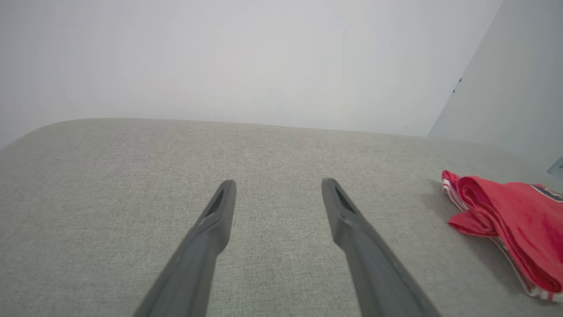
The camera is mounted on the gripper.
Guess how far the pale wall at (220, 57) is from the lens. Give it in cm. Reply in plain English.
Answer:
About 51.4 cm from the camera.
What is the depth value of the spot at (308, 241), in cm? Reply in plain English.
Answer:
21.0 cm, roughly.
Now determine: the spot at (465, 16) or the spot at (451, 259), which is farther from the camera? Reply in plain English.
Answer:
I'd go with the spot at (465, 16).
In terms of distance to the camera, which is greater: the spot at (460, 32) or the spot at (58, 57)? Reply in plain English.
Answer:
The spot at (460, 32) is farther.
Find the distance between the spot at (228, 117) and the camera. Give it in cm. Reply in plain English.
Answer:
Close to 59.6 cm.
What is the true 3D distance from the spot at (308, 241) to the pale wall at (220, 57), in cm? Reply in plain English.
Answer:
46.7 cm
What is the depth value of the spot at (257, 30), in cm? Reply in plain English.
Answer:
Approximately 49.5 cm.
What is the true 3D distance from the spot at (451, 259) to the spot at (257, 30), in cm? Reply in plain English.
Answer:
That's roughly 53.1 cm.
